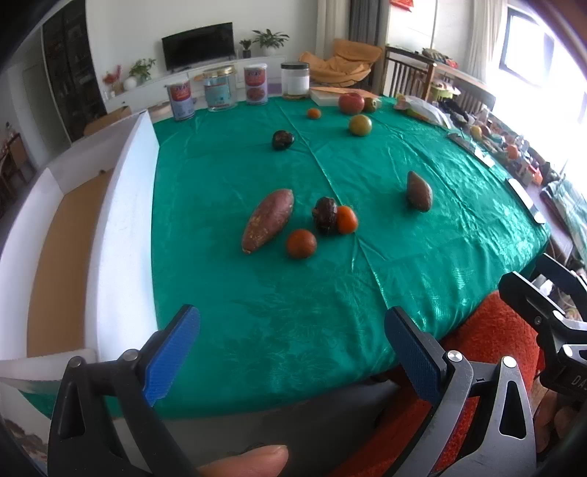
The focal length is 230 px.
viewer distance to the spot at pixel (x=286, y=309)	21.2 cm
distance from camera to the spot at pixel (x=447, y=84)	131.3 cm
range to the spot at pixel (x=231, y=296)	22.0 cm
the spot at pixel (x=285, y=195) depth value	25.8 cm
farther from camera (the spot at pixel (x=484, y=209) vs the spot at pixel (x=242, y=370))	the spot at pixel (x=484, y=209)
